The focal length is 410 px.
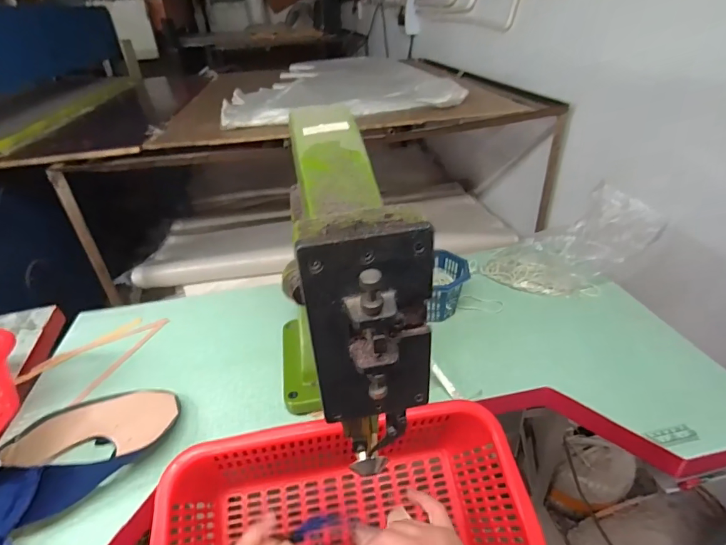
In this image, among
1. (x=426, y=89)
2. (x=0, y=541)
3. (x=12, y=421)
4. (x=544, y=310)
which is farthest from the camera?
(x=426, y=89)

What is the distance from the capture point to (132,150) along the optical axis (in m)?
1.171

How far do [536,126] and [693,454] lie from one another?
51.20 inches

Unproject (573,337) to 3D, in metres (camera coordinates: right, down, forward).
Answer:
(0.329, 0.101, 0.644)

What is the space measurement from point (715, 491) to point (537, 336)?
787mm

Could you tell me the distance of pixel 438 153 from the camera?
231.2cm

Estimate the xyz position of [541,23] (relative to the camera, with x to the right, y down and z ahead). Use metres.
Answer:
(0.648, -0.906, 1.500)

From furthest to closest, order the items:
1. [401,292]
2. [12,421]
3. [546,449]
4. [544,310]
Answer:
[546,449] > [544,310] > [12,421] > [401,292]

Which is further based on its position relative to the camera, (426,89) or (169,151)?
(426,89)

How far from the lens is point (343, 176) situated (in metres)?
0.323

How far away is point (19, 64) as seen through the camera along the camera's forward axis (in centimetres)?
161.2

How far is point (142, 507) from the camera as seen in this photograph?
46.4 cm

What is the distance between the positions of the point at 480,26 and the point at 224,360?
1.924 m

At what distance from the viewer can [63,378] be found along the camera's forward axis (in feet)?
2.126

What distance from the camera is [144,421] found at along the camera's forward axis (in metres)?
0.546

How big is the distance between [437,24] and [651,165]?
155.9 centimetres

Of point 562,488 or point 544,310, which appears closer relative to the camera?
point 544,310

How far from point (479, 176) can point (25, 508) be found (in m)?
1.989

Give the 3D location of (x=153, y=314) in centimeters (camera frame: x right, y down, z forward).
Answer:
(-38.4, 7.6, 75.4)

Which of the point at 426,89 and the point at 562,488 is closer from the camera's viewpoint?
the point at 562,488

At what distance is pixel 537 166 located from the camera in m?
1.481

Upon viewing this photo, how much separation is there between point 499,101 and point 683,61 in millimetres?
528

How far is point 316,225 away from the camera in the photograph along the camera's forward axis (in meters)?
0.231
